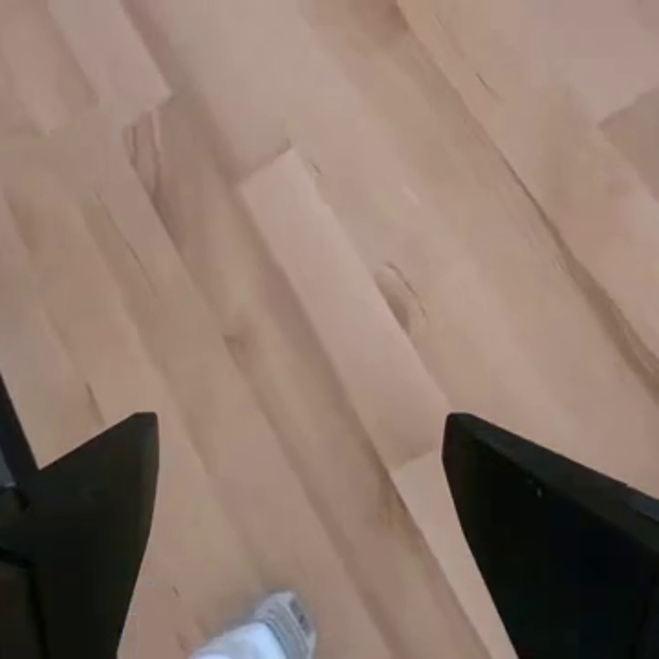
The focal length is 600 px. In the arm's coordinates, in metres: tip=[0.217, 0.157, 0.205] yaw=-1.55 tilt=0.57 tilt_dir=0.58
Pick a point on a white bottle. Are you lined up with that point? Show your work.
White bottle: pixel (275, 634)
Spot straight below the gripper: (407, 414)
Offset right in the image: about -0.059 m
Offset up in the image: about -0.102 m
Image right, in the arm's axes = (cos(yaw), sin(yaw)) = (cos(-1.55), sin(-1.55)) = (0.021, -1.000)
Image up, in the arm's axes = (-sin(yaw), cos(yaw)) = (1.000, 0.021)
Move = offset right * image right + offset up * image up = -0.059 * (0.021, -1.000) + (-0.102) * (1.000, 0.021) = (-0.103, 0.057) m
Target = tip + move = (0.217, 0.157) + (-0.103, 0.057) = (0.114, 0.214) m
Length of the move = sqrt((-0.103)^2 + 0.057^2) = 0.118 m
Lined up (within 0.02 m)? 0.118 >= 0.02, so no
